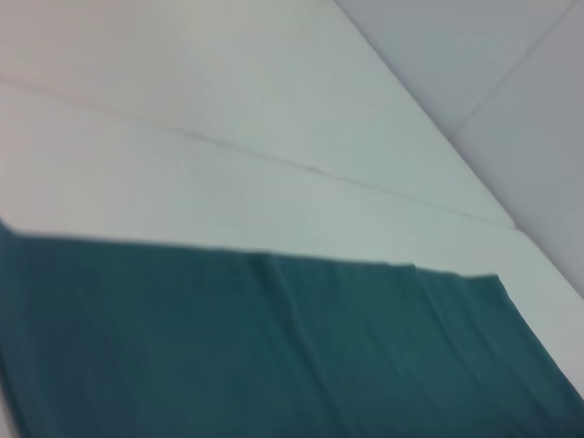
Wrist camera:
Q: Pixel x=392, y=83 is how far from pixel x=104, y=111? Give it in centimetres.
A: Approximately 72.0 centimetres.
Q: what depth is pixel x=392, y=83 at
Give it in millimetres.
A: I'd say 1089 millimetres.
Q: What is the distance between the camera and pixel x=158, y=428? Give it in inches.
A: Looks like 11.1 inches.
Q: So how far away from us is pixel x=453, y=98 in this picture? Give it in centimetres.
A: Depth: 106.3 centimetres.
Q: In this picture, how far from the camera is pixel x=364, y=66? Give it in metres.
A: 1.034 metres, roughly.
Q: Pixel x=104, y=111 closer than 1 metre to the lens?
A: yep
